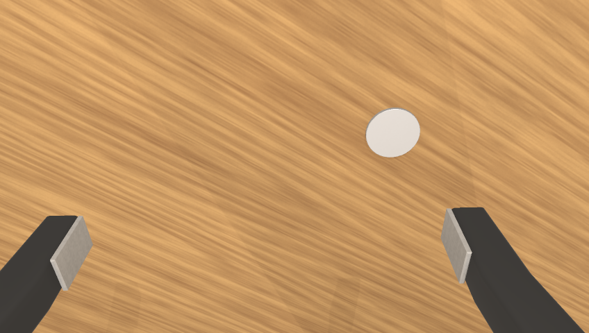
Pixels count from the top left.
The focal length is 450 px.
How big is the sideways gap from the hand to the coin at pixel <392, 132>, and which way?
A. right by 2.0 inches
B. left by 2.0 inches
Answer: A
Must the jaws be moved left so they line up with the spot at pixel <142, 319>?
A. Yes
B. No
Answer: A
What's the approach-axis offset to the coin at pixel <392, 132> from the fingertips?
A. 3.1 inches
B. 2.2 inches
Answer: A
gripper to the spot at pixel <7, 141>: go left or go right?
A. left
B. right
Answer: A
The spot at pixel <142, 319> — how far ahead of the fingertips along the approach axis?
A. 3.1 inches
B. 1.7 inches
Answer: A
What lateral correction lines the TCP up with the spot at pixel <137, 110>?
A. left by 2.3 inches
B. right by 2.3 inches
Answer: A
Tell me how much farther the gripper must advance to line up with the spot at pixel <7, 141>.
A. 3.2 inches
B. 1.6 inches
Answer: A
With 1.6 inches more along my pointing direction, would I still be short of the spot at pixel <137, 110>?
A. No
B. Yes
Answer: B
